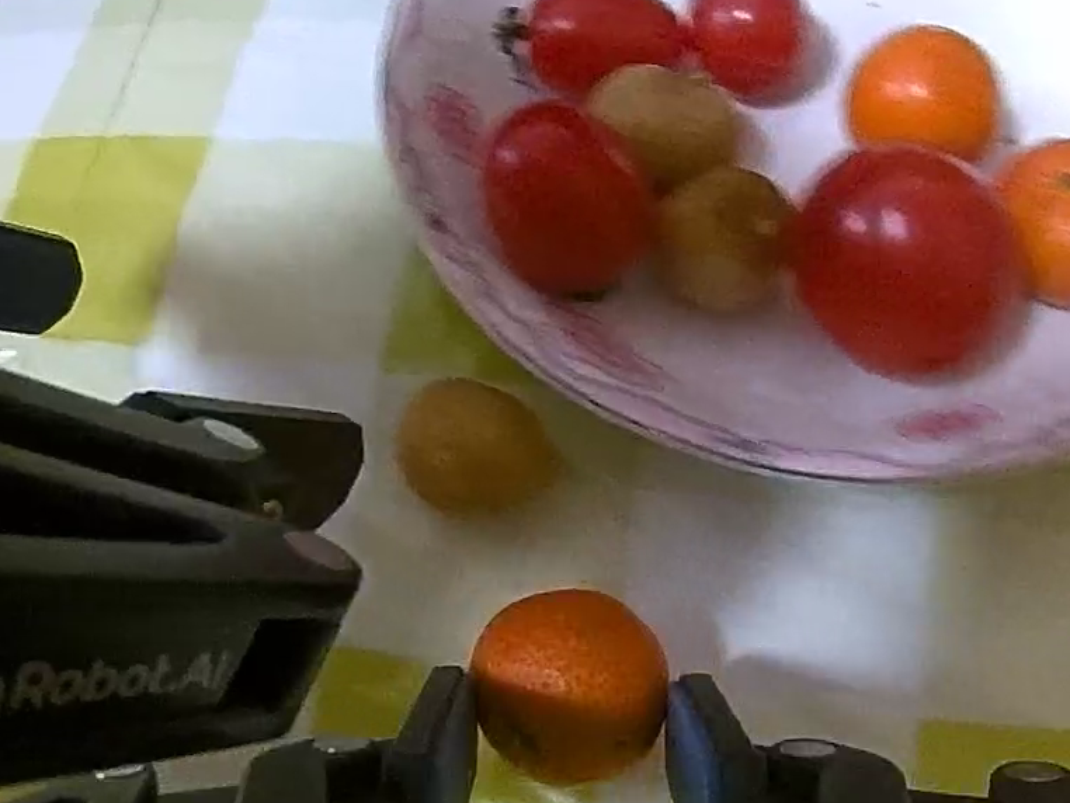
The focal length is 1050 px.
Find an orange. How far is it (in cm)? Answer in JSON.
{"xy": [567, 673], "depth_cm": 13.7}
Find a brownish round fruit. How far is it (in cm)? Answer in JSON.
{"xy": [473, 445], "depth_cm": 18.8}
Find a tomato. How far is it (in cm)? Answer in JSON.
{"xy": [903, 249], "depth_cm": 16.5}
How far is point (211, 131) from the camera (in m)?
0.241
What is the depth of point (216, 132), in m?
0.241
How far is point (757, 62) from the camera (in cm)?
20.3
